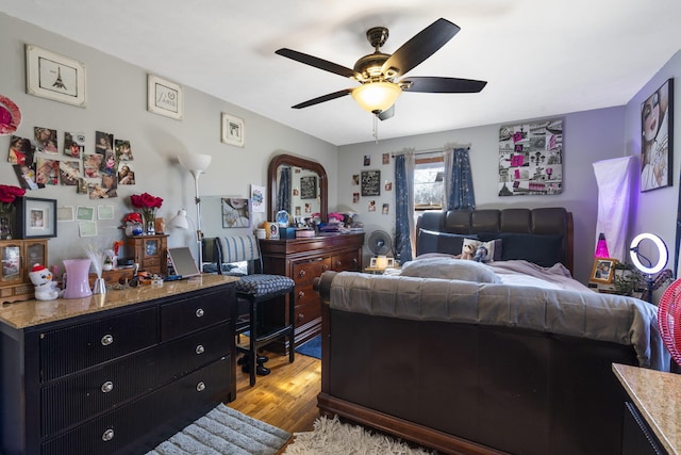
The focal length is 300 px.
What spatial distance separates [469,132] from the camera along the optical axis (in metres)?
3.79

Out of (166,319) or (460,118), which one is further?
(460,118)

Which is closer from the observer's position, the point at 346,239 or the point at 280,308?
the point at 280,308

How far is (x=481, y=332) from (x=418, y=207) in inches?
114

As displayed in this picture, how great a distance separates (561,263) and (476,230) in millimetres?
871

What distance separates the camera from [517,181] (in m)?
3.53

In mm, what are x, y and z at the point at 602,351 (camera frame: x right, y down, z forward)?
(1058, 498, 1225)

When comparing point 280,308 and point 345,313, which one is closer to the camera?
point 345,313

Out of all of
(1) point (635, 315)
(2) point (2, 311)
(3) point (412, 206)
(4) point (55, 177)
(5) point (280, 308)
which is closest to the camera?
(1) point (635, 315)

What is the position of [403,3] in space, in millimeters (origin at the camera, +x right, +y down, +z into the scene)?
(330, -1166, 1584)

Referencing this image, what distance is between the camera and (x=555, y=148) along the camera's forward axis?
10.9 feet

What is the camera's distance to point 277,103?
2947mm

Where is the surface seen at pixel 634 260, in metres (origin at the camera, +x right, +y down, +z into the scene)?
(2.11, 0.24, 2.18)

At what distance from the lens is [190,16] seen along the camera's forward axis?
5.50 feet

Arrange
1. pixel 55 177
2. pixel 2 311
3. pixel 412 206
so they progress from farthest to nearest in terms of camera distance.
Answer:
pixel 412 206 → pixel 55 177 → pixel 2 311

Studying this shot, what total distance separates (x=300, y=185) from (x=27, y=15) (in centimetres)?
262

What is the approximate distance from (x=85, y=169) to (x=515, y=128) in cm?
408

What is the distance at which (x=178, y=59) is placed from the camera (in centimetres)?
213

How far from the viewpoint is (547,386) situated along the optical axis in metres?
1.30

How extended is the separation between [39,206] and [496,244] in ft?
12.0

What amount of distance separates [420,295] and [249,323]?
1625mm

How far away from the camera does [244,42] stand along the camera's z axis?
1929 mm

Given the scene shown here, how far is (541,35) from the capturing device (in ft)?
6.08
